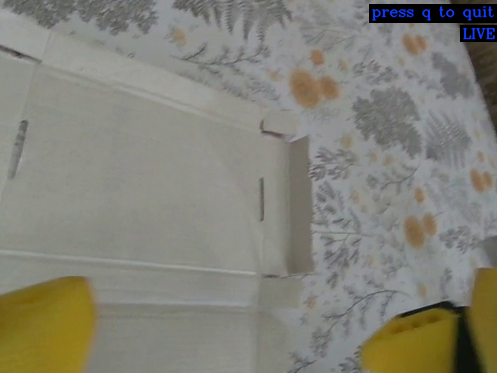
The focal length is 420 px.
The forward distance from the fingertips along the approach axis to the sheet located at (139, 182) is 20 centimetres.
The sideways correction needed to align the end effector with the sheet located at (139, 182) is 10 centimetres to the left.
